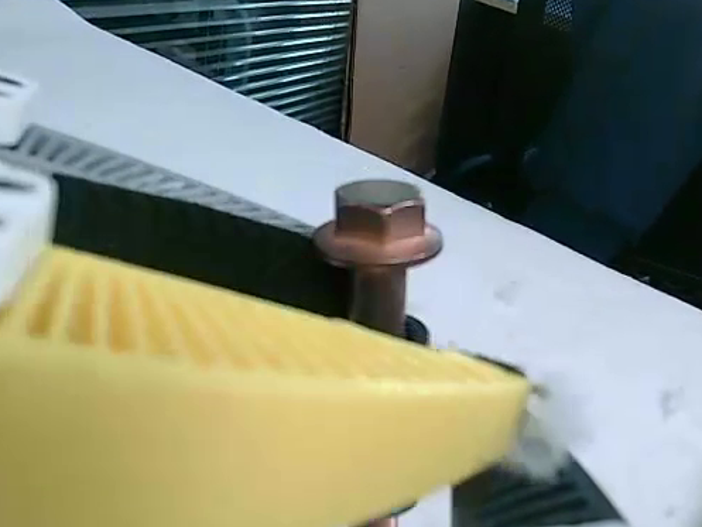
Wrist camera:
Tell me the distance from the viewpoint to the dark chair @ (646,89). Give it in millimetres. 460 mm
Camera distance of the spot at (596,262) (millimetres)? 506 mm
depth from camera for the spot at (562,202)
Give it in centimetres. 50.3 cm
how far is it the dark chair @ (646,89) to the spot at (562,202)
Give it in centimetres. 10.4 cm
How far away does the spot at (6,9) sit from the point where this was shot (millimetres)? 663 mm
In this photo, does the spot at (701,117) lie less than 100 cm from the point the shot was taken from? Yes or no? Yes
